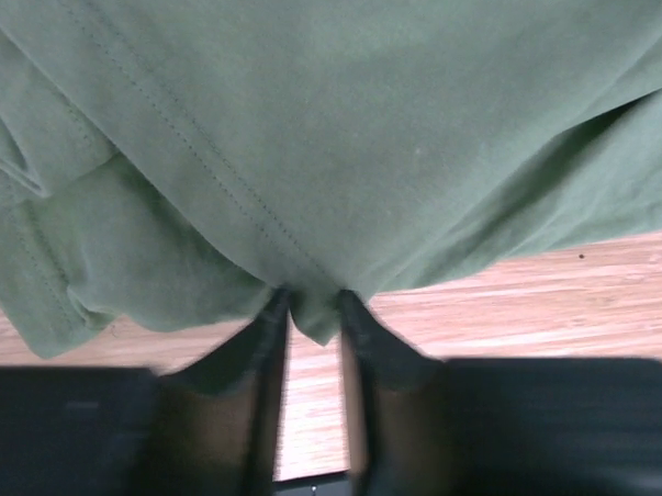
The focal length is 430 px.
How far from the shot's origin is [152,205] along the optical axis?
0.14 metres

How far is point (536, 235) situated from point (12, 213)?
18.4 cm

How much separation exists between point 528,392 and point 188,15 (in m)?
0.12

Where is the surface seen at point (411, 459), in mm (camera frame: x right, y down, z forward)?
(9, 24, 50)

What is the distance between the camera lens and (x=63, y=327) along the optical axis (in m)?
0.15

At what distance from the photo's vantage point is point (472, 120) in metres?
0.13

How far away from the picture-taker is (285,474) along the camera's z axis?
20.9 centimetres

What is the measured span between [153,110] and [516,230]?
134 mm

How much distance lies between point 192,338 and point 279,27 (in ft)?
0.39

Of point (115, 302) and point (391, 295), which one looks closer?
point (115, 302)

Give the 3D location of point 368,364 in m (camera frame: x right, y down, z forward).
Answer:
(0.007, 0.022, 0.082)

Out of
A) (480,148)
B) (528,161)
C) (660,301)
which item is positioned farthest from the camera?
(660,301)

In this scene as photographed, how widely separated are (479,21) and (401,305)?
0.365ft

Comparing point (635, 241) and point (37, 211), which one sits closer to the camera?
point (37, 211)

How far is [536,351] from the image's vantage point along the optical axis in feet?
0.70

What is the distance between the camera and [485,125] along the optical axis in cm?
13.4

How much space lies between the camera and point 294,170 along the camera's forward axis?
134 millimetres

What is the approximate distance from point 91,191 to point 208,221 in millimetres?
37

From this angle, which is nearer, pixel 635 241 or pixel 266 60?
pixel 266 60

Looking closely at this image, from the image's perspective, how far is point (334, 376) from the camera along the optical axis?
194mm

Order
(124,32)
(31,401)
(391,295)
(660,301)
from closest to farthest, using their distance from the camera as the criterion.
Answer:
(31,401)
(124,32)
(391,295)
(660,301)

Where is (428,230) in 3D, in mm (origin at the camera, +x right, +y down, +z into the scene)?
(32, -6, 144)

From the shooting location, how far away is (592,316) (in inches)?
8.33
